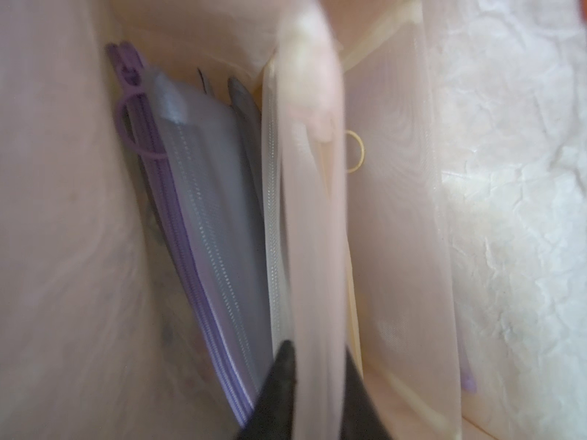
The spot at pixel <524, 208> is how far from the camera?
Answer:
13.1 cm
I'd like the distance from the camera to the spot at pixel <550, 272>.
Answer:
12.2 cm
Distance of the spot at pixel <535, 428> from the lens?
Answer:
12.9 cm
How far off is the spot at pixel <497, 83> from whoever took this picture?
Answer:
11.2 cm
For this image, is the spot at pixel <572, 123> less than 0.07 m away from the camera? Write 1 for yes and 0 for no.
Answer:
0
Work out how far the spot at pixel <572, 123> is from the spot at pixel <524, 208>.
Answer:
4.3 cm
